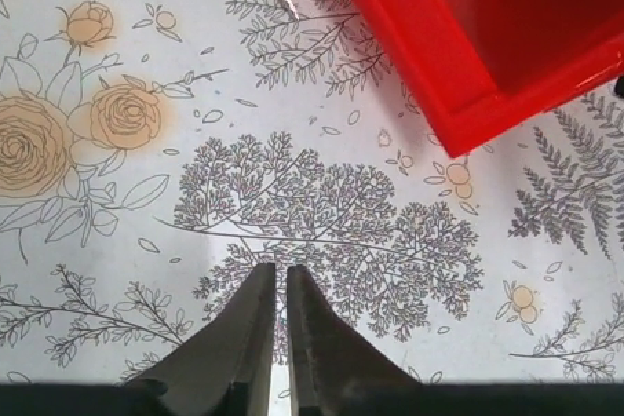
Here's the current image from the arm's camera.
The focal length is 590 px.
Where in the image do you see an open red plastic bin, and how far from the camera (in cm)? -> <394, 18>, 23.5 centimeters
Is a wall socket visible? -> no
